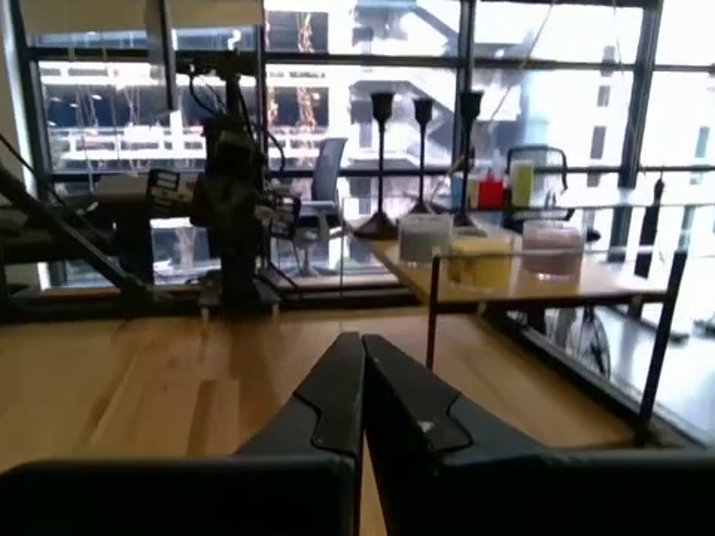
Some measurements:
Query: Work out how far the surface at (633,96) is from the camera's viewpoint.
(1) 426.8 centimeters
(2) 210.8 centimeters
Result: (1)
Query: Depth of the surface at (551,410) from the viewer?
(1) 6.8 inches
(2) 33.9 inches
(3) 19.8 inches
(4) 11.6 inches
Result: (3)
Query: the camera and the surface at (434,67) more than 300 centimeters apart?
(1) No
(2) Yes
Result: (2)
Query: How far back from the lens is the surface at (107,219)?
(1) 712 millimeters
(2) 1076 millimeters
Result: (2)
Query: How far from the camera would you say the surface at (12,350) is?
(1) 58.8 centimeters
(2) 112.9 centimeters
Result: (1)
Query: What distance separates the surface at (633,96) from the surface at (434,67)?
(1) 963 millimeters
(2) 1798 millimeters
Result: (2)
